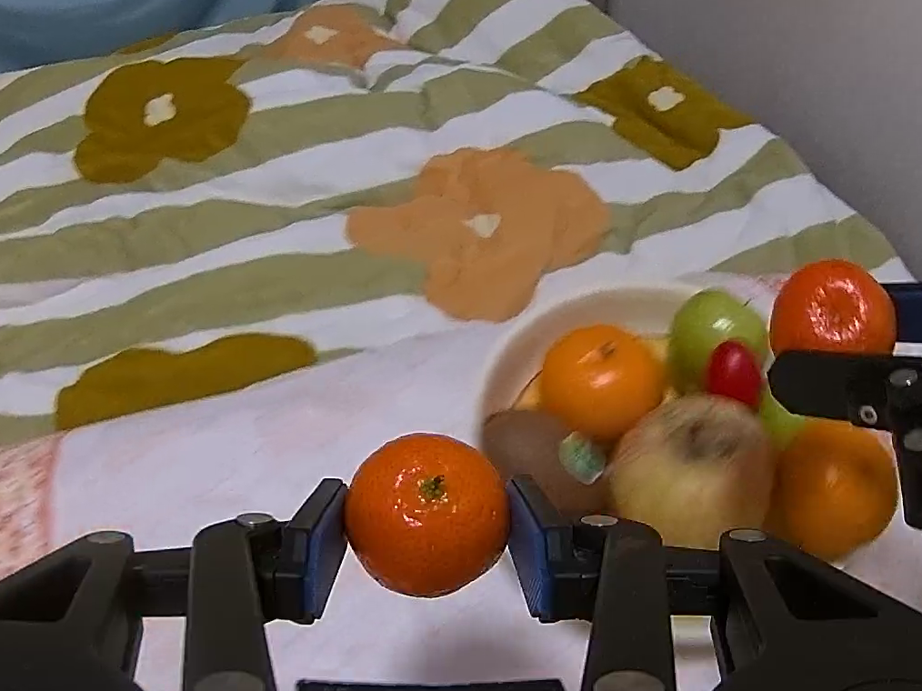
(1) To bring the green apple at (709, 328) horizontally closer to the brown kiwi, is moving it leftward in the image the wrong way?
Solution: no
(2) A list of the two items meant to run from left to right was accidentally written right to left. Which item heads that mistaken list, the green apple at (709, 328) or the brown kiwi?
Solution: the green apple
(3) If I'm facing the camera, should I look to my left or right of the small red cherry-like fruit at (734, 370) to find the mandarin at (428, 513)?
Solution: right
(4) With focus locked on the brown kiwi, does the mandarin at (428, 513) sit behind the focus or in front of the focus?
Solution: in front of the focus
